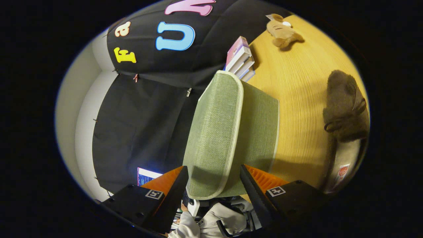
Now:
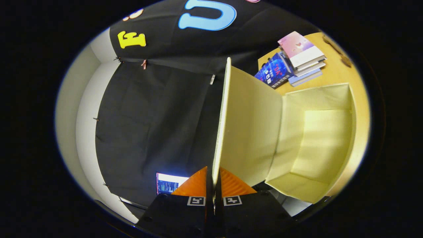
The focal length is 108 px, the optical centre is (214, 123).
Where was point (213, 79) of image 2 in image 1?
[190, 92]
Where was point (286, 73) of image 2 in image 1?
hidden
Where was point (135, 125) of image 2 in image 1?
[125, 128]
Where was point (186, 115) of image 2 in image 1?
[165, 122]
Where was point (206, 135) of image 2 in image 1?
[180, 139]
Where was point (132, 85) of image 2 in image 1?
[125, 95]
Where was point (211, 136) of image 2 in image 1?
[185, 140]
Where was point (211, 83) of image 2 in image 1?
[187, 95]
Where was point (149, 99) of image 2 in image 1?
[138, 107]
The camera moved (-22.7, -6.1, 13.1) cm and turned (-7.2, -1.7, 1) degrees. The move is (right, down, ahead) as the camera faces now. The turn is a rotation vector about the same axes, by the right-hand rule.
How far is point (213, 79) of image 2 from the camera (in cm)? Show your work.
Match in image 1: (190, 92)
Lens distortion: too large to triangulate
Depth by eye ≈ 91.0 cm
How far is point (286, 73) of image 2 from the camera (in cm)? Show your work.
Match in image 1: hidden, so can't triangulate
Depth by eye ≈ 33.2 cm
